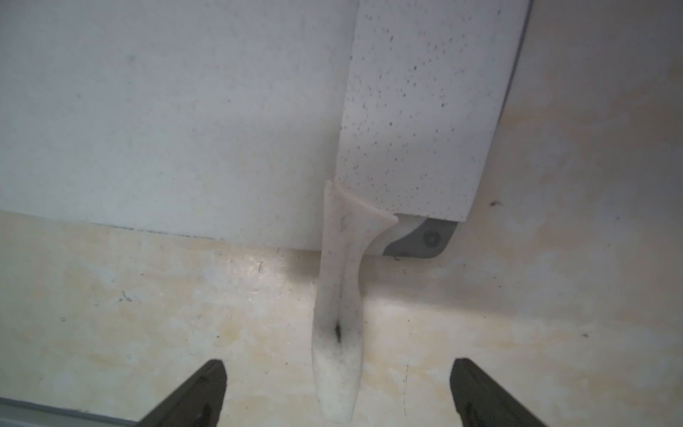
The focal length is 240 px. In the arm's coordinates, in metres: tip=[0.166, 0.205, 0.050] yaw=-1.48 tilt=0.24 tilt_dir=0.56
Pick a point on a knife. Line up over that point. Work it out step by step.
Knife: pixel (413, 111)
Where the gripper would land: (343, 331)
Gap right in the picture ≈ 0.026 m
Gap up in the picture ≈ 0.089 m
Picture right, in the arm's axes = (cos(yaw), sin(yaw)) = (cos(-1.48), sin(-1.48)) = (0.091, -0.996)
Picture up, in the arm's axes = (-sin(yaw), cos(yaw)) = (0.996, 0.091)
Move = gap right × picture right + gap up × picture up = 0.026 × (0.091, -0.996) + 0.089 × (0.996, 0.091) = (0.091, -0.018) m
Target = tip + move = (0.166, 0.205) + (0.091, -0.018) = (0.257, 0.187) m
Length of the move = √(0.091² + (-0.018)²) = 0.093 m
Lined up to begin with (within 0.02 m)? 0.093 ≥ 0.02, so no
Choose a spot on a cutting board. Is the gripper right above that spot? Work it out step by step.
Cutting board: pixel (166, 111)
Where the gripper would land: (343, 331)
Gap right in the picture ≈ -0.083 m
Gap up in the picture ≈ 0.090 m
Picture right, in the arm's axes = (cos(yaw), sin(yaw)) = (cos(-1.48), sin(-1.48)) = (0.091, -0.996)
Picture up, in the arm's axes = (-sin(yaw), cos(yaw)) = (0.996, 0.091)
Move = gap right × picture right + gap up × picture up = -0.083 × (0.091, -0.996) + 0.090 × (0.996, 0.091) = (0.082, 0.091) m
Target = tip + move = (0.166, 0.205) + (0.082, 0.091) = (0.248, 0.296) m
Length of the move = √(0.082² + 0.091²) = 0.122 m
Lined up (within 0.02 m)? 0.122 ≥ 0.02, so no
